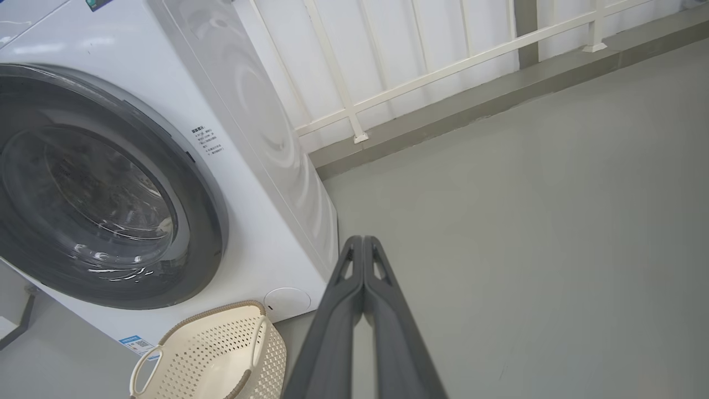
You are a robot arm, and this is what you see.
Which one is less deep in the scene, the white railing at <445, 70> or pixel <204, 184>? pixel <204, 184>
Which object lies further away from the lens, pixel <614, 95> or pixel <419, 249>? pixel <614, 95>
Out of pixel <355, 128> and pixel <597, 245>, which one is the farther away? pixel <355, 128>
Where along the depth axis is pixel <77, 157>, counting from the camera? 424 millimeters
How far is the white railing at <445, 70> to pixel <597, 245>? 883 millimeters
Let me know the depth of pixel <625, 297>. 422 millimeters
